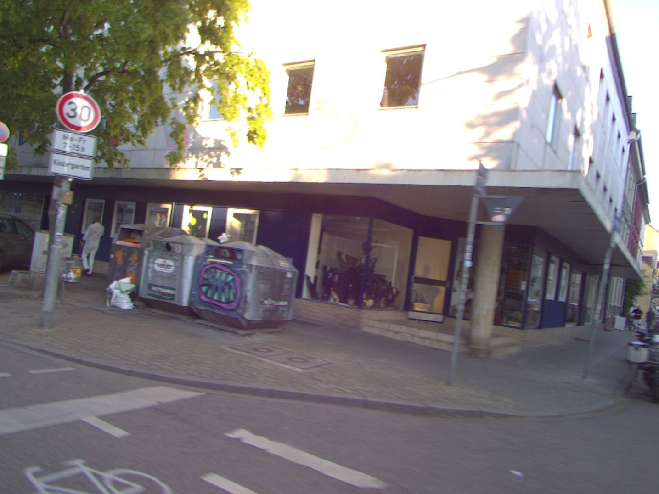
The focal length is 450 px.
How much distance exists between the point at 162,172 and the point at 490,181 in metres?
8.72

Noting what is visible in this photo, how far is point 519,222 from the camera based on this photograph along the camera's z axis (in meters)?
11.4

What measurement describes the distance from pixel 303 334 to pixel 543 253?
803cm

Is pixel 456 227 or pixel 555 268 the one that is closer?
pixel 456 227

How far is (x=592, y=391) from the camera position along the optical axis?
26.9 ft

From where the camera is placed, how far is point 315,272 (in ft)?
41.7

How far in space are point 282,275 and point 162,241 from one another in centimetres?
271

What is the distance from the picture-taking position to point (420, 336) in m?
10.3

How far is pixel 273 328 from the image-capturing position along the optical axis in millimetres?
9041

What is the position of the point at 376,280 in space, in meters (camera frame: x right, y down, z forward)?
(1.36, 0.92, 12.99)

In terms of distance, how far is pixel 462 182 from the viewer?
837 cm

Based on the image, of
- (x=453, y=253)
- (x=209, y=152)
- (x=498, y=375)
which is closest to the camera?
(x=498, y=375)

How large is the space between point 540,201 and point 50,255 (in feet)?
32.8

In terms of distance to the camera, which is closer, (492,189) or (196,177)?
(492,189)

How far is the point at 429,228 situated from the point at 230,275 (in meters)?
6.32

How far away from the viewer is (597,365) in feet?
37.4

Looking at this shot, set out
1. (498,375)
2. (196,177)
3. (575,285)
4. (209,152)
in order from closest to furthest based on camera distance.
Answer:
(498,375) → (196,177) → (209,152) → (575,285)

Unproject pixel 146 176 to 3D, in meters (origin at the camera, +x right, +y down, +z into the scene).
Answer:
(-5.20, -1.94, 12.93)

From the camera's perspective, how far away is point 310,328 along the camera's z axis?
33.3 feet

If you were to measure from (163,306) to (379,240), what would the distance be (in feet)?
25.5

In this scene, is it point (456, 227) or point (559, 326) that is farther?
point (559, 326)

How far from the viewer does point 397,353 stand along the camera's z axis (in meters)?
8.82

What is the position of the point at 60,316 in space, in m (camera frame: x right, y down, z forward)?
(-4.83, 1.19, 8.09)
